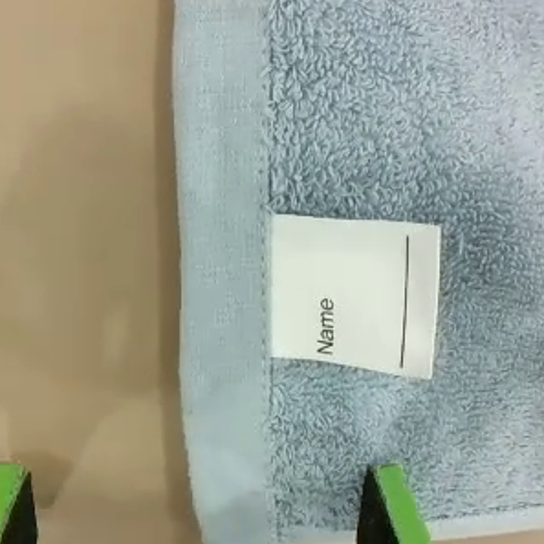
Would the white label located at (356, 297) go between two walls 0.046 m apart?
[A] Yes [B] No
[A] Yes
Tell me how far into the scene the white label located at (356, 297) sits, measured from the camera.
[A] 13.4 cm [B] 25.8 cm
[A] 13.4 cm
